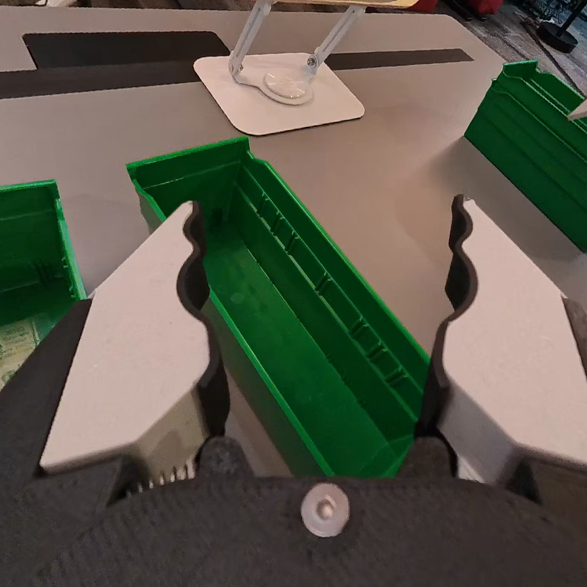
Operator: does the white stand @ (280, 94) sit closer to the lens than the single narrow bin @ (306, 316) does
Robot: No.
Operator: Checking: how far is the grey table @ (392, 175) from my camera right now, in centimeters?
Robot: Approximately 52.0 centimeters.
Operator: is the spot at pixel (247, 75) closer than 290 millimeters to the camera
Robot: No.
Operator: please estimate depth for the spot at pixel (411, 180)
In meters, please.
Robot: Approximately 0.525 meters.
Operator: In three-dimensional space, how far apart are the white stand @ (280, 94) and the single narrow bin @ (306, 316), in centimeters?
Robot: Approximately 34.6 centimeters.
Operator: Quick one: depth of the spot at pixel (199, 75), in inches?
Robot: Approximately 20.2 inches.
